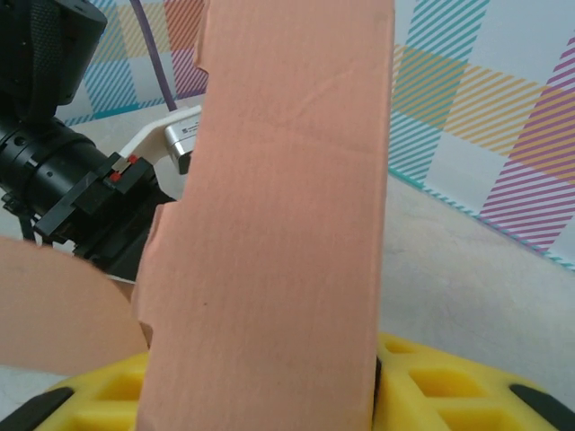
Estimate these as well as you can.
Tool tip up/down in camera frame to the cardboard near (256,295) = up
